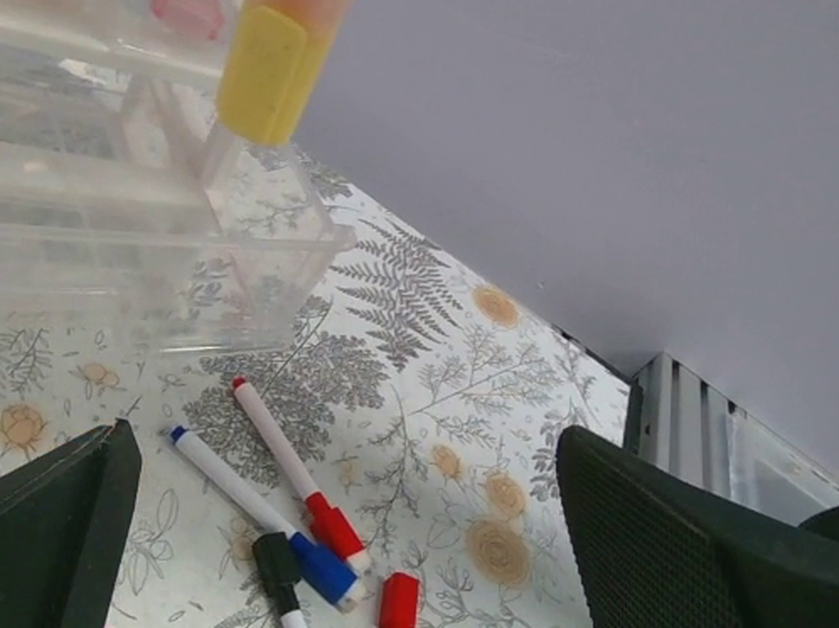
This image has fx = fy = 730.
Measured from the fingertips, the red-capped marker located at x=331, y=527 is nineteen centimetres away.
